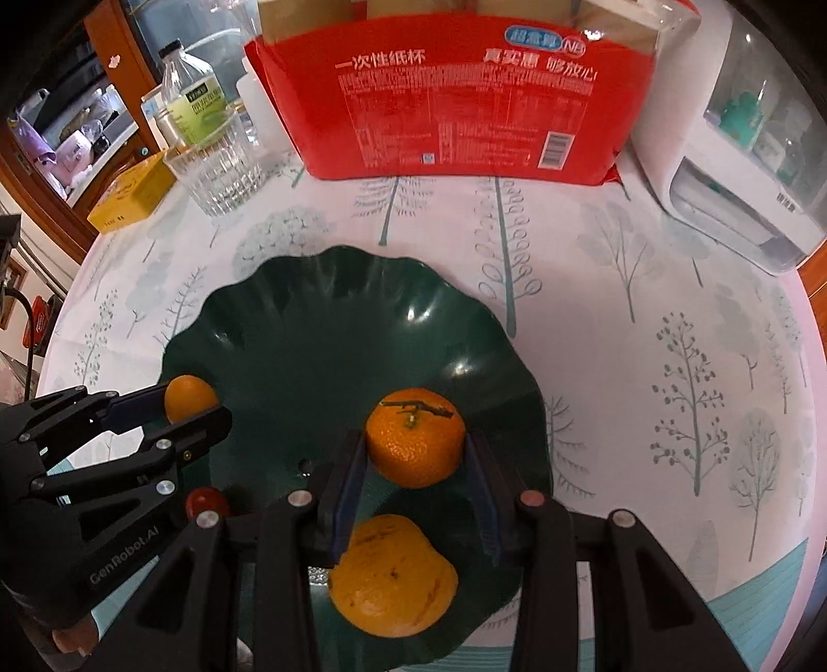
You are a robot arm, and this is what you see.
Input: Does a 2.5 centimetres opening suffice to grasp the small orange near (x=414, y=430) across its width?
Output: no
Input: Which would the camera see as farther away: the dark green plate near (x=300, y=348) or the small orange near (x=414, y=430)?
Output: the dark green plate
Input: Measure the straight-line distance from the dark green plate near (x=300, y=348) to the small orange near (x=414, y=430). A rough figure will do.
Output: 4 inches
